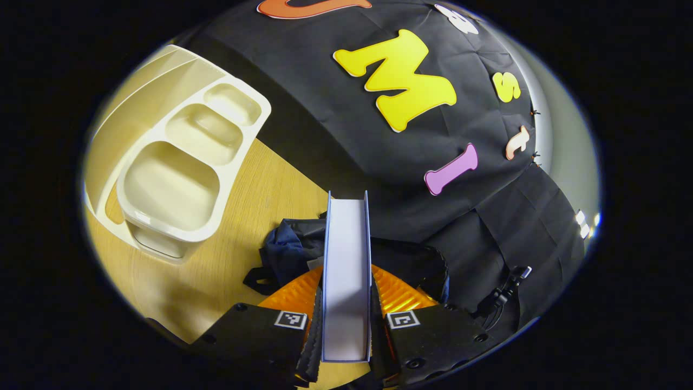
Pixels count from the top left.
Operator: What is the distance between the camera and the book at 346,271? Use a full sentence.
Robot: The z-distance from the camera to the book at 346,271 is 109 mm.
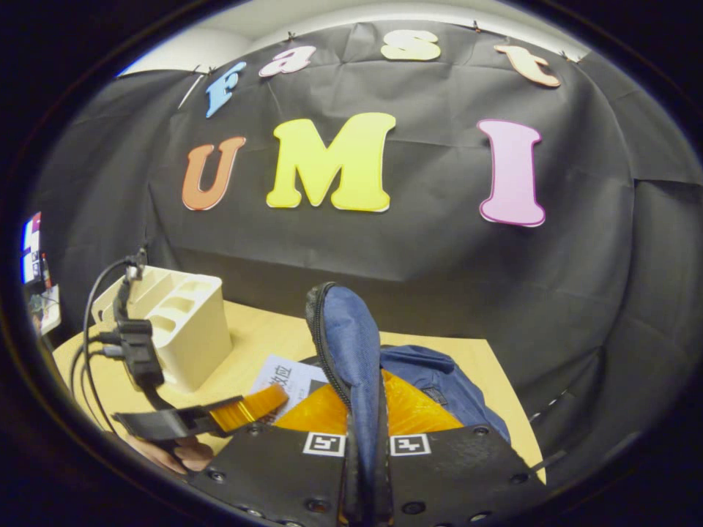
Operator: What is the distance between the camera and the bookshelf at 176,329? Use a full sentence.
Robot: The z-distance from the camera to the bookshelf at 176,329 is 294 mm.
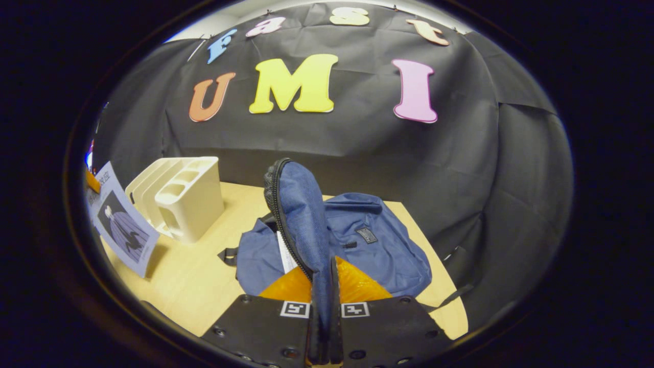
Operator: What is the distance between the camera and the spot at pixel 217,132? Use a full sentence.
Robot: The z-distance from the camera to the spot at pixel 217,132 is 612 mm.
